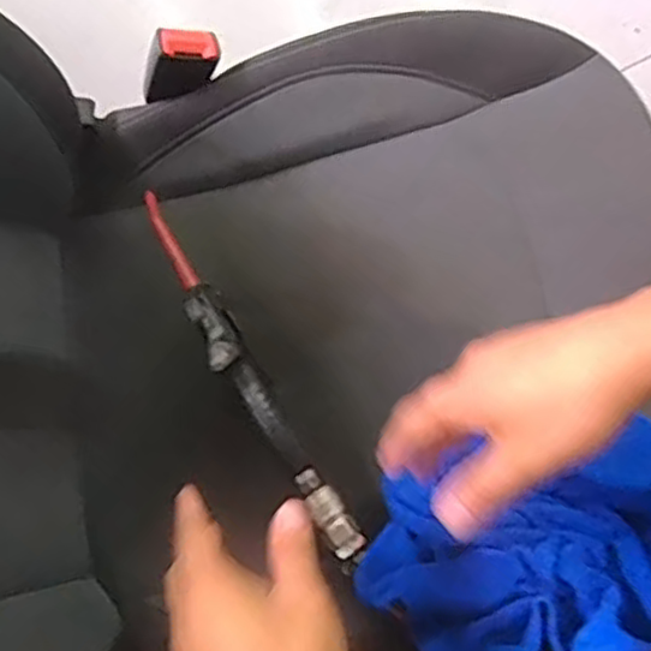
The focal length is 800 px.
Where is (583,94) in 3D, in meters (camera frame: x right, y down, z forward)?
(0.200, -0.180, 0.612)

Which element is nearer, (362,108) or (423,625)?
(423,625)

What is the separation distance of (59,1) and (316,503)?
88.2 cm

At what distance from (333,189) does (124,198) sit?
0.167 meters

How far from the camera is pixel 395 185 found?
59.5cm

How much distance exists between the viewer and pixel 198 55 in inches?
23.75

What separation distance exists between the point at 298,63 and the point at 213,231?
14.5 centimetres

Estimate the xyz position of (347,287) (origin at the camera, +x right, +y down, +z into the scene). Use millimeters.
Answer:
(17, -29, 605)

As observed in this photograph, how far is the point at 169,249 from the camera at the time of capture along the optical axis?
0.590m

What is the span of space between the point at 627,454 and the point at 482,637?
0.475 ft

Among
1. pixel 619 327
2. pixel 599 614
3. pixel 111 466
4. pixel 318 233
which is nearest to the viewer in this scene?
pixel 619 327

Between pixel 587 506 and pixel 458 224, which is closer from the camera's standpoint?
pixel 587 506

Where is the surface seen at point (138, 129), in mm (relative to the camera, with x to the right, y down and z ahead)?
(-145, -153, 612)

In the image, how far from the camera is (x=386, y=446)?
0.464 metres

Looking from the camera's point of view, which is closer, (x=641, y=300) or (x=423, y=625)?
(x=641, y=300)

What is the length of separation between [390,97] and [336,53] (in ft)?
0.175

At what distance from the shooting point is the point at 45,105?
0.550m

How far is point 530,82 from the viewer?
2.006 feet

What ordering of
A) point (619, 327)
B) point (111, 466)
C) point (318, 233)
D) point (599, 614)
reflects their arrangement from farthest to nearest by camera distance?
point (318, 233) > point (111, 466) > point (599, 614) > point (619, 327)

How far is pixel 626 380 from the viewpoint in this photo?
37.5cm

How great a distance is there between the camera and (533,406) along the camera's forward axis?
0.398 meters

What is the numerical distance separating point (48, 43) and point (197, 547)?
0.926m

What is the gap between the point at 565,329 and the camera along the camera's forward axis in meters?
0.405
